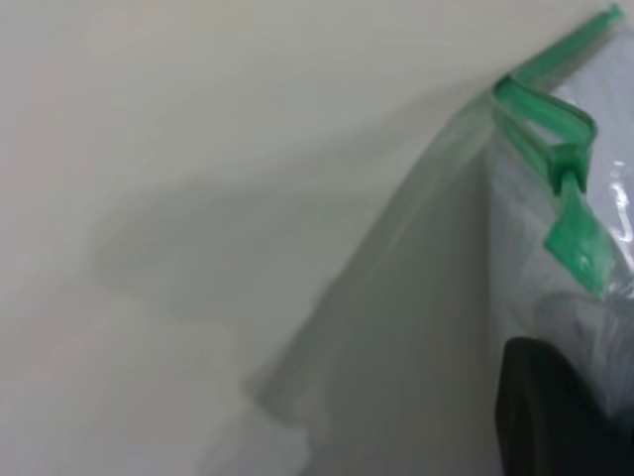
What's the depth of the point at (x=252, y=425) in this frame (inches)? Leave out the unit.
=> 5.9
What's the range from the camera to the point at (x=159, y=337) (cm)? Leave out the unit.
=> 14.8
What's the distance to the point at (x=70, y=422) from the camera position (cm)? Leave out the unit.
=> 13.1
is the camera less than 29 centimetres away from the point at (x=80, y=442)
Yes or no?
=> Yes.
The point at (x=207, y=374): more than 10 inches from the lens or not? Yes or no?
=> No.
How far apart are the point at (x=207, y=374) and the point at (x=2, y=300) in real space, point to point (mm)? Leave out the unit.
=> 49
